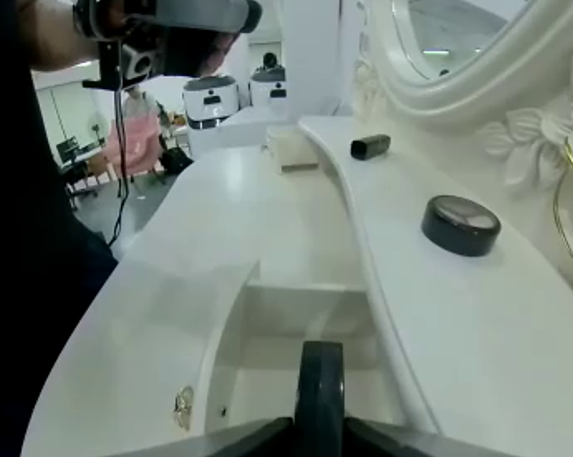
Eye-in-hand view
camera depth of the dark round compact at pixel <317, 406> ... 4 in
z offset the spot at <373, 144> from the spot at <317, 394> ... 8 in
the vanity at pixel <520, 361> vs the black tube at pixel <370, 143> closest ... The vanity
